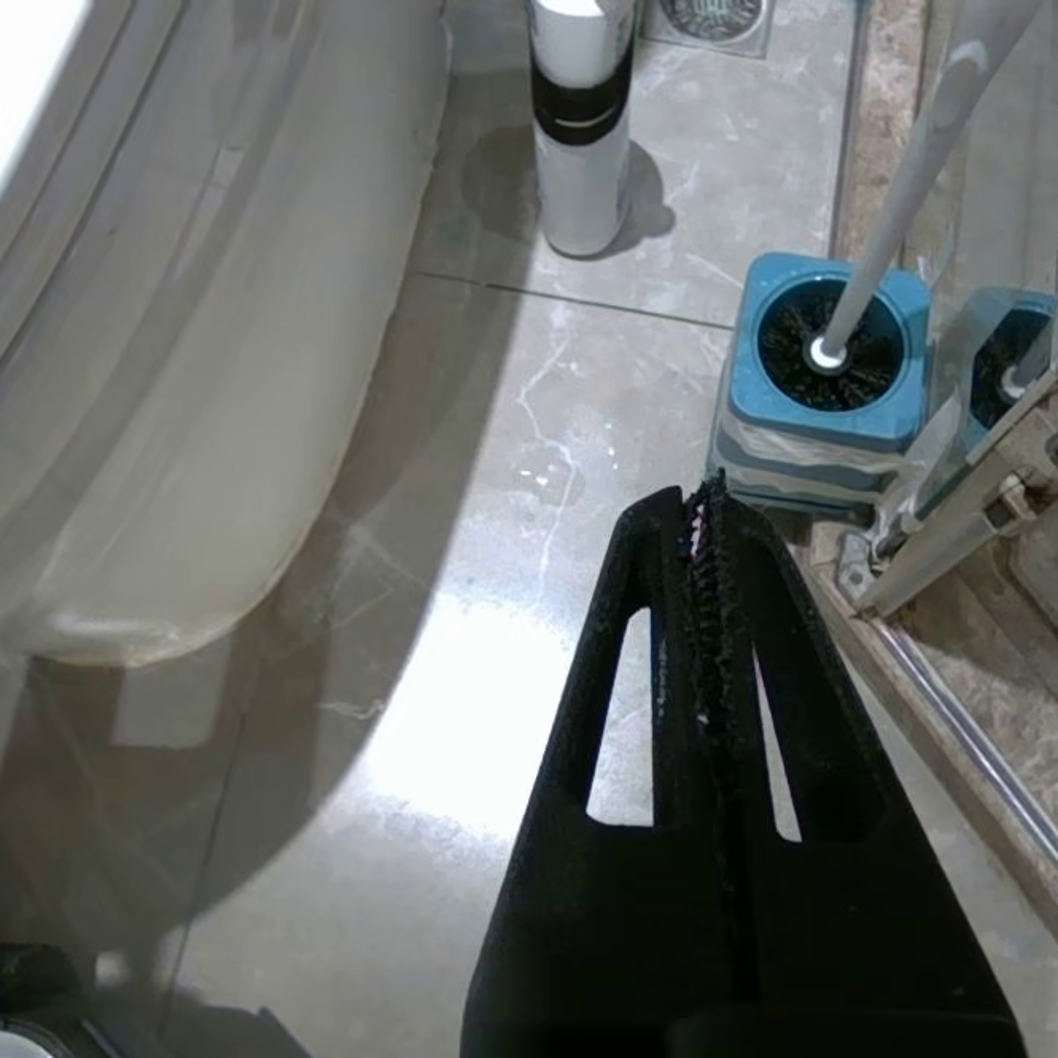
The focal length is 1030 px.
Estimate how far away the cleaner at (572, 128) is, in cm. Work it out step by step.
Physical size ≈ 5.4 cm
Endpoints: (535, 128), (627, 128)
Size in pixels = 627 - 535 = 92 px
Distance = focal length · physical size / size in pixels = 1030 · 5.4 / 92 = 60.5 cm
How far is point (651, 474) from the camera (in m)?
0.69
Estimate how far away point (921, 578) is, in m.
0.51
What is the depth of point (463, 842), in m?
0.63
